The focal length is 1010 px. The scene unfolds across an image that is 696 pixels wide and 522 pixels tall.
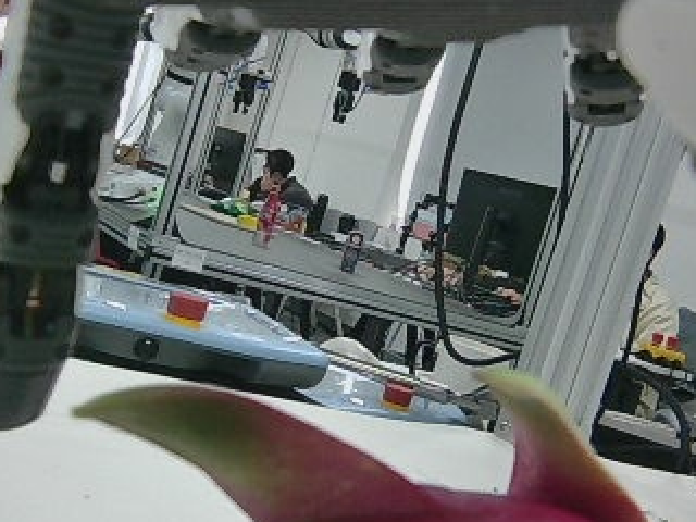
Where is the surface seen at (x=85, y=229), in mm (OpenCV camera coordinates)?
(-34, -4, 128)

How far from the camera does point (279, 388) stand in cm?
75.4

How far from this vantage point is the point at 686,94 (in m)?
0.086

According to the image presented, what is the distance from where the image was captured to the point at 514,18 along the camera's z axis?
0.327ft

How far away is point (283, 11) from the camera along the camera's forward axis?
0.099 m

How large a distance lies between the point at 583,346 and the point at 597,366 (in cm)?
1.8

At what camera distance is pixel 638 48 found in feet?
0.284

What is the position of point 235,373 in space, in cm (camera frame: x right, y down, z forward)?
(-8.2, 8.2, 72.8)

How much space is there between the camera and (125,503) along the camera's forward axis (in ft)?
1.265

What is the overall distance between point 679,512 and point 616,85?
0.581 meters

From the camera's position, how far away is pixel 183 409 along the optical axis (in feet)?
0.496

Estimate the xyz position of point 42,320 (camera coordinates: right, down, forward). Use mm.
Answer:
(-40, 8, 130)

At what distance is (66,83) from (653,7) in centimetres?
6.7

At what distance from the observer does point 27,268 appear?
0.126m

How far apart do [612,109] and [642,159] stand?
0.558 metres

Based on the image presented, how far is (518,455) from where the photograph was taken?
0.190 m

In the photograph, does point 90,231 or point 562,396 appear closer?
point 90,231
